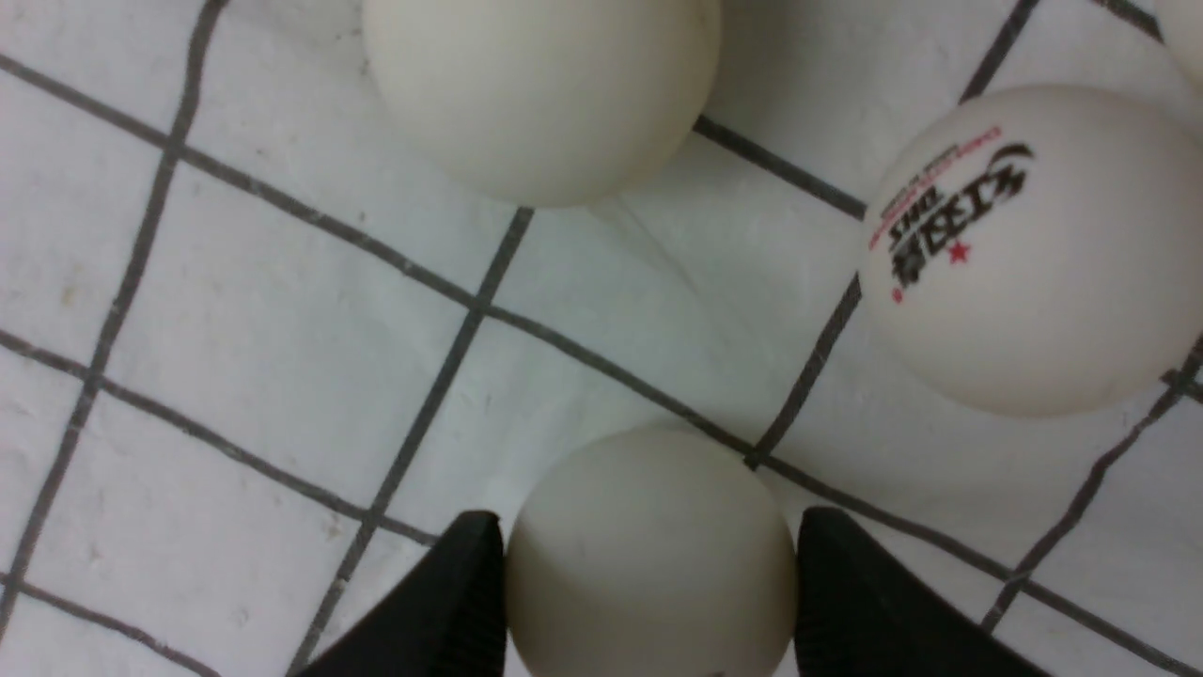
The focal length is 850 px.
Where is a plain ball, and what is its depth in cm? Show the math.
Location: (545, 92)
Endpoints: (387, 103), (704, 103)
Span in the image = 704 - 387 = 317 px
Real span ≈ 3.6 cm
Distance from the camera = focal length × real span / span in the image = 850 × 3.6 / 317 = 9.7 cm
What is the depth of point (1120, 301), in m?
0.090
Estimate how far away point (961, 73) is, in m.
0.119
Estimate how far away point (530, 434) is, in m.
0.133
